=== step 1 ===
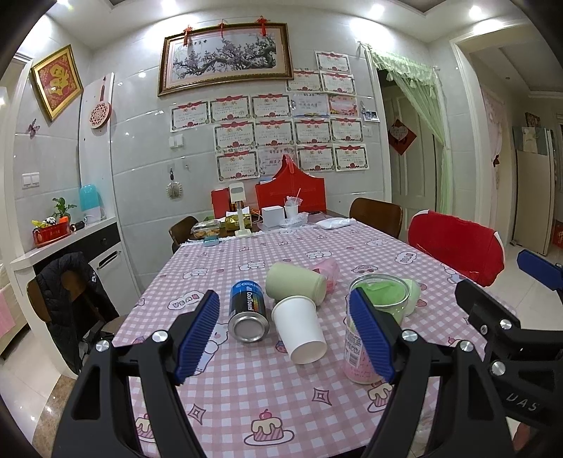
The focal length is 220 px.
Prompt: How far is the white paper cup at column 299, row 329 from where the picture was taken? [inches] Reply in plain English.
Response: Maybe 11.0 inches.

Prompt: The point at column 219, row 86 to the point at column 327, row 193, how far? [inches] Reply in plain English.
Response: ~43.5 inches

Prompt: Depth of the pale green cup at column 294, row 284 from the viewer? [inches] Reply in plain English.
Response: It's 15.7 inches away.

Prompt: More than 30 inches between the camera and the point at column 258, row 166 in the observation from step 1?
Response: Yes.

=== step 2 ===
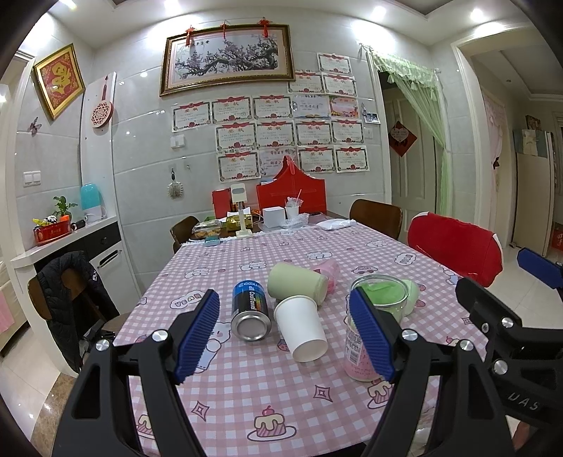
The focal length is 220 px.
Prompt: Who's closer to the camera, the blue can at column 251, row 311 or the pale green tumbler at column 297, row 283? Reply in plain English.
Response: The blue can is closer to the camera.

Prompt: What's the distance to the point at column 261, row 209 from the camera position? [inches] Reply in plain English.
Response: About 52.1 inches.

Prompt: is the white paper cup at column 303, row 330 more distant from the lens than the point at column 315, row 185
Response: No.

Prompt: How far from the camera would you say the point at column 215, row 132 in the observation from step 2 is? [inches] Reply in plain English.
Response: 51.3 inches, roughly.

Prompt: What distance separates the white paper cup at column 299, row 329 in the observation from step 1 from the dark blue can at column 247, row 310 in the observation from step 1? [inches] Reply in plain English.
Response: It's about 3.4 inches.

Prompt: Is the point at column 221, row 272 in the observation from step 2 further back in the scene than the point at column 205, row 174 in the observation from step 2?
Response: No.

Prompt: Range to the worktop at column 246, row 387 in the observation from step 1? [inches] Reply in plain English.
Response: I'd say 9.4 inches.

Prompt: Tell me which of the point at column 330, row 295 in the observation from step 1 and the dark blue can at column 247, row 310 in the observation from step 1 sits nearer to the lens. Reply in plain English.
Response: The dark blue can at column 247, row 310 in the observation from step 1 is nearer the lens.

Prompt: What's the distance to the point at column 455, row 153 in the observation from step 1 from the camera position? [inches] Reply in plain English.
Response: I'd say 63.8 inches.

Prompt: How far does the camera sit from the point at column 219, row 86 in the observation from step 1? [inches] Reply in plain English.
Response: 47.5 inches.

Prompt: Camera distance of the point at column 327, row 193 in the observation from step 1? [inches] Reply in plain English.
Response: That's 60.9 inches.

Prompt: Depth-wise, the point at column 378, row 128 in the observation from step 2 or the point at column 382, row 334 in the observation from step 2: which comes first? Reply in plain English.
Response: The point at column 382, row 334 in the observation from step 2, by the look of it.

